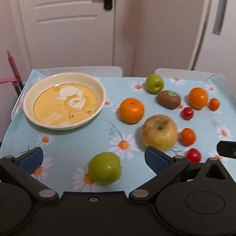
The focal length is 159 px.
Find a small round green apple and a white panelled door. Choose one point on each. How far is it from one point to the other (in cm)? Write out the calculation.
Small round green apple: at (105, 167), depth ~ 23.0 cm
White panelled door: at (66, 18), depth ~ 107.7 cm
Offset in the image plane ~ 85.3 cm
Depth offset = 107.7 - 23.0 = 84.7 cm
Straight-line distance = sqrt(offset in the image plane**2 + depth offset**2) = sqrt(85.3**2 + 84.7**2) = 120.2 cm
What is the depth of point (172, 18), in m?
0.576
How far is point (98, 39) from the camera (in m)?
1.216
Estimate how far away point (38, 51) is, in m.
1.272
